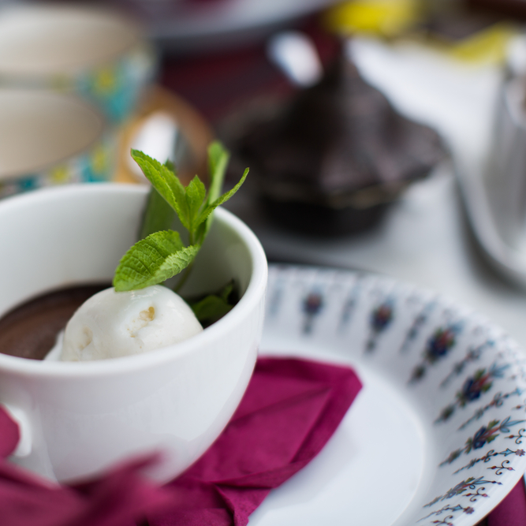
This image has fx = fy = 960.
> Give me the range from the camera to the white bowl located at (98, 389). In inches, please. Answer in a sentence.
The white bowl located at (98, 389) lies at roughly 9.0 inches from the camera.
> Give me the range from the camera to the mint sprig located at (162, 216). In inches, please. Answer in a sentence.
The mint sprig located at (162, 216) lies at roughly 11.1 inches from the camera.
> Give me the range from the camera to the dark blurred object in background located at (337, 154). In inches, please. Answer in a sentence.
The dark blurred object in background located at (337, 154) lies at roughly 15.8 inches from the camera.
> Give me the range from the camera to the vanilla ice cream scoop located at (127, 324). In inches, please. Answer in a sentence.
The vanilla ice cream scoop located at (127, 324) lies at roughly 10.1 inches from the camera.
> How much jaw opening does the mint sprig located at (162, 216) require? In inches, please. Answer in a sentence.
Side to side, the width of the mint sprig located at (162, 216) is about 1.2 inches.
